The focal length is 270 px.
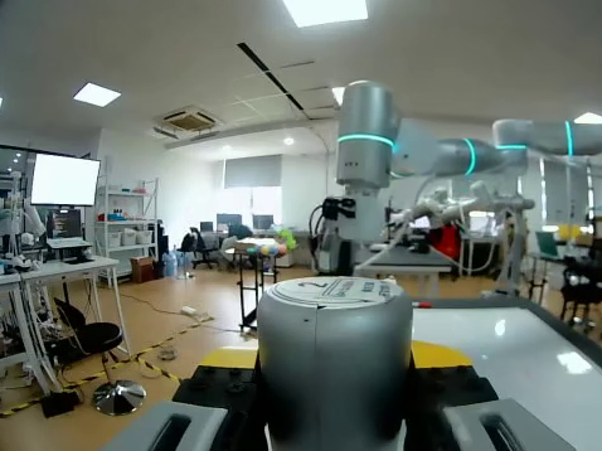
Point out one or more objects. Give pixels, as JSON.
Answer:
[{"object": "grey probe", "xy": [334, 295]}]

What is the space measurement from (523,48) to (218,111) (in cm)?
393.4

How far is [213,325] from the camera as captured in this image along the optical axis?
7.960ft

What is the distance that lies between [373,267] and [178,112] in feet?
11.742

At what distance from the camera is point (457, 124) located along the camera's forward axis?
3.433 m

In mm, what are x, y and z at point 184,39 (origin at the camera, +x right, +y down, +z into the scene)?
(-1131, -1660, 1820)

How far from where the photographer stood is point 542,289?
1.762m

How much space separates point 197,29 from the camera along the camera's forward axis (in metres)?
1.714

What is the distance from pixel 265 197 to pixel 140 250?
268.3cm

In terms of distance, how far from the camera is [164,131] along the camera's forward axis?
4075 millimetres

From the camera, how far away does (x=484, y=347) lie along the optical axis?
40.6cm

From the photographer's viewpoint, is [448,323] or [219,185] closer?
[448,323]

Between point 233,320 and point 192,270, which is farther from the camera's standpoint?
point 192,270

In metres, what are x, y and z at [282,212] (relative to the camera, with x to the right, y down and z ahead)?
(-0.361, -0.258, 5.234)

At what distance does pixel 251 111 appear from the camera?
3.723 m

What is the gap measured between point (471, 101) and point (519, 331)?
342.2 centimetres

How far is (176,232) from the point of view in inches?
205.12

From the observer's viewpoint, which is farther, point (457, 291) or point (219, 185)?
point (219, 185)
